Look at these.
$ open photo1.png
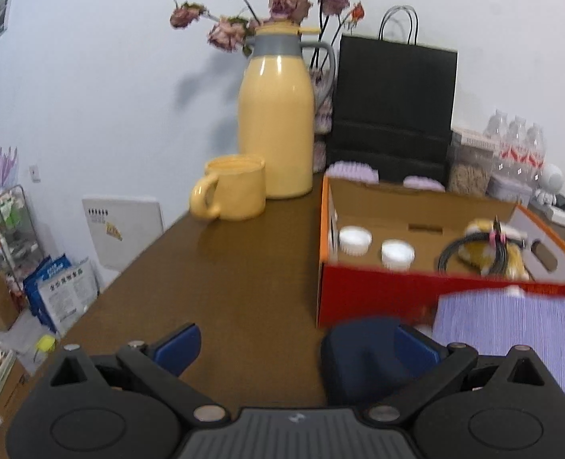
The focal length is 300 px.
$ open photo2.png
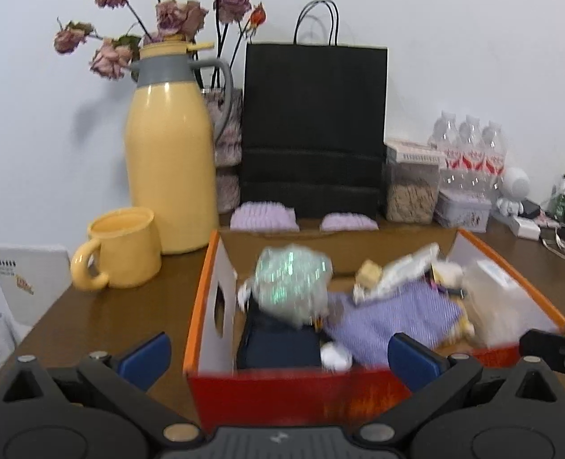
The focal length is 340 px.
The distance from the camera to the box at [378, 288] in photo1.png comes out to 22 cm.
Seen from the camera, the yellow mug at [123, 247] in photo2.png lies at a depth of 38 cm.
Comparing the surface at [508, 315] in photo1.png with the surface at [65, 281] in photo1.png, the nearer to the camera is the surface at [508, 315] in photo1.png.
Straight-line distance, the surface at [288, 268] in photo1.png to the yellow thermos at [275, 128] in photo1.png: 25 cm.
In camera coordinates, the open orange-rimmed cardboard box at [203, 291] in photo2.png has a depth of 27 cm.
